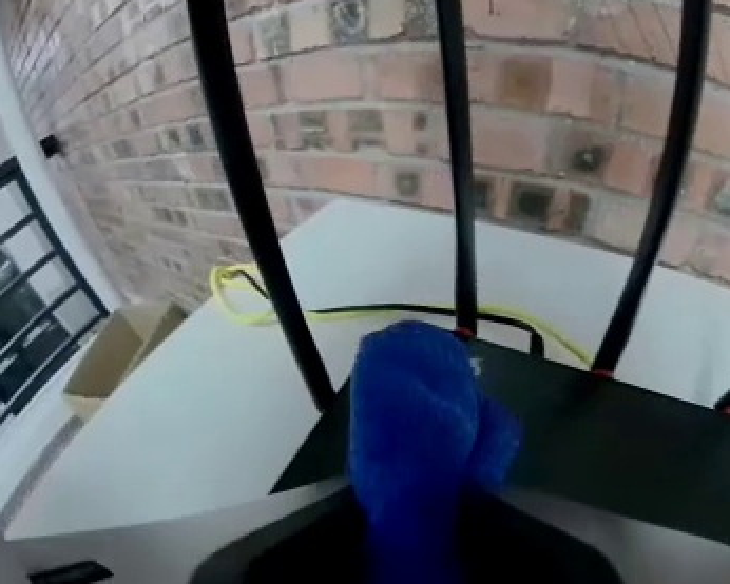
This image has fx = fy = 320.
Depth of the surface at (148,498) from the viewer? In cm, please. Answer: 16.4 cm
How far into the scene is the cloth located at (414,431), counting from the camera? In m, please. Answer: 0.087 m
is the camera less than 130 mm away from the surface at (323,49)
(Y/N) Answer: N
